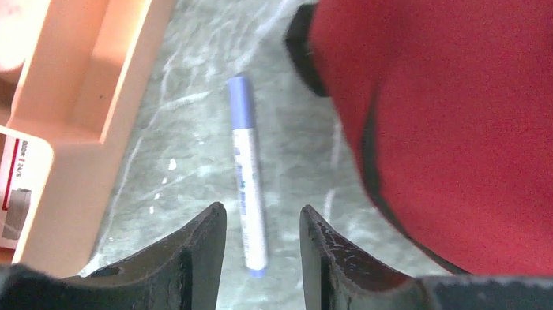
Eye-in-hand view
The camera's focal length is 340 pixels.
To spot the bag seen at column 479, row 113 near the end of an edge-to-edge sweep of the photo, should the sweep begin at the left or right edge? Answer in JSON. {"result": "left"}
If the hand sits mid-frame, which side of it, right or left, has less room to spare because of the bag seen at column 479, row 113? Answer in JSON. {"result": "right"}
